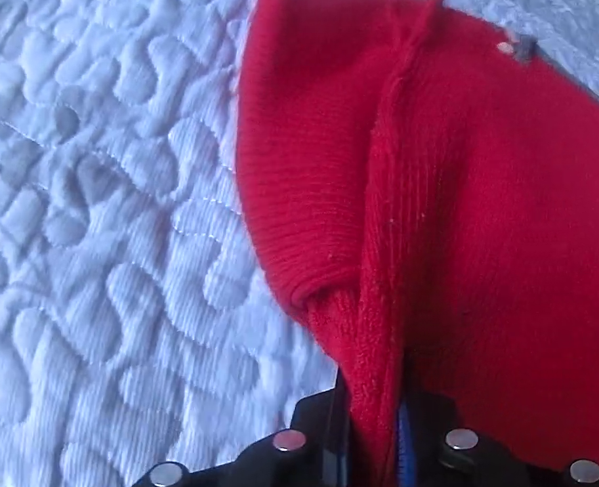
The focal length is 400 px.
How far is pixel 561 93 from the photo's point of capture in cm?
21.0

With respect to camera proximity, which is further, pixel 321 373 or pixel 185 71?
pixel 185 71

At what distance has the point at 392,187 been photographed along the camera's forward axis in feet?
0.425

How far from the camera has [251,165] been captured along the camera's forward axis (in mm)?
138

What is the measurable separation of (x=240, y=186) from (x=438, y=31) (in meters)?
0.134

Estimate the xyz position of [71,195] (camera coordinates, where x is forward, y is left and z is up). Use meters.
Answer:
(0.137, 0.089, 0.019)

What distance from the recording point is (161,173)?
0.150 metres

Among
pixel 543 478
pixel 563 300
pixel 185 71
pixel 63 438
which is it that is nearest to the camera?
pixel 543 478

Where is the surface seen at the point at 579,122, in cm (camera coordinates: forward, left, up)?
(20.2, -17.3, 8.0)

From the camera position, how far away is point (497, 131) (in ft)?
0.527

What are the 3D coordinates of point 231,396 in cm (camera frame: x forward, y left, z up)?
(13.0, 2.5, -5.1)

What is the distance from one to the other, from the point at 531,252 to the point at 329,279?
0.086 meters

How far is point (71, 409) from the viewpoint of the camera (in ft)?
0.366

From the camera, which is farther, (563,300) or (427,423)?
(563,300)

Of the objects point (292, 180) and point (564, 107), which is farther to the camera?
point (564, 107)

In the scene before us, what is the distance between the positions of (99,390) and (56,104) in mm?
116

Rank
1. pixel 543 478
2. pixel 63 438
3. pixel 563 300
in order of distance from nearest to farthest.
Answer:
pixel 543 478 < pixel 63 438 < pixel 563 300

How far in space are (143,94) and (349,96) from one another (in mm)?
87

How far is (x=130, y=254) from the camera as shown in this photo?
0.452 feet

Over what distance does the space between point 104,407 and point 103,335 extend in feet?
0.080

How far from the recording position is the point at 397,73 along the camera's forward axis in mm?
155

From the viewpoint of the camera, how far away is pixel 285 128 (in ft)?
0.453

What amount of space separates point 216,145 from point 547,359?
0.519 feet
